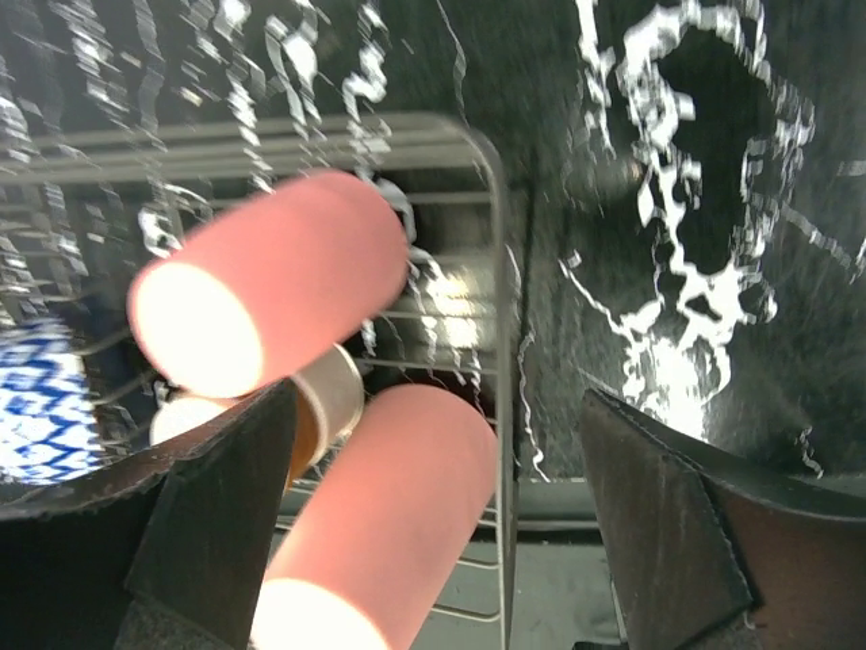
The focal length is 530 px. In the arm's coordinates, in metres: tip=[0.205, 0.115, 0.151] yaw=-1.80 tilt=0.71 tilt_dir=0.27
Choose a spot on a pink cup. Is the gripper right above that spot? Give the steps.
Pink cup: at (359, 572)
Going straight down, the gripper lands at: (538, 304)
Error right in the image ≈ -0.033 m
Error up in the image ≈ -0.074 m
Image right, in the arm's axes = (cos(yaw), sin(yaw)) = (cos(-1.80), sin(-1.80)) = (-0.227, -0.974)
Image up, in the arm's axes = (-sin(yaw), cos(yaw)) = (0.974, -0.227)
Move = error right × image right + error up × image up = -0.033 × (-0.227, -0.974) + (-0.074) × (0.974, -0.227) = (-0.065, 0.049) m
Target = tip + move = (0.205, 0.115) + (-0.065, 0.049) = (0.140, 0.164) m
Length of the move = √((-0.065)² + 0.049²) = 0.081 m
Lined up (within 0.02 m)? 0.081 ≥ 0.02, so no
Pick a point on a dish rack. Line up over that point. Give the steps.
Dish rack: at (95, 203)
Going straight down, the gripper lands at: (538, 304)
Error right in the image ≈ -0.310 m
Error up in the image ≈ 0.051 m
Image right, in the arm's axes = (cos(yaw), sin(yaw)) = (cos(-1.80), sin(-1.80)) = (-0.227, -0.974)
Image up, in the arm's axes = (-sin(yaw), cos(yaw)) = (0.974, -0.227)
Move = error right × image right + error up × image up = -0.310 × (-0.227, -0.974) + 0.051 × (0.974, -0.227) = (0.120, 0.290) m
Target = tip + move = (0.205, 0.115) + (0.120, 0.290) = (0.325, 0.405) m
Length of the move = √(0.120² + 0.290²) = 0.314 m
Lined up before moving (within 0.02 m)? 0.314 ≥ 0.02, so no
